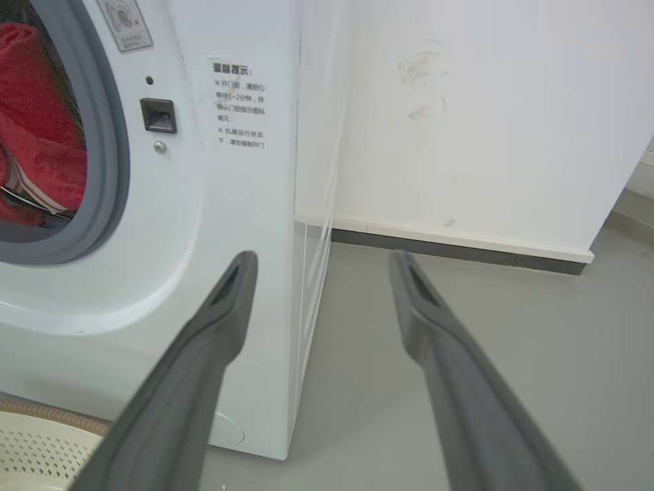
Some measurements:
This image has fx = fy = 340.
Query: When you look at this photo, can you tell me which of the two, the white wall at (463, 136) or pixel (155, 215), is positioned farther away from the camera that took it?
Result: The white wall at (463, 136)
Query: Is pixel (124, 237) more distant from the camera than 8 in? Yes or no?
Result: Yes
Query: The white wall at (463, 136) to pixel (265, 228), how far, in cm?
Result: 68.1 cm
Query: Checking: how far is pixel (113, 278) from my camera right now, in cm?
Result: 32.9 cm
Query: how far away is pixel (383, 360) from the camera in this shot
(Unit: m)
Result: 0.653 m
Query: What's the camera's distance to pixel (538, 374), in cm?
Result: 65.1 cm
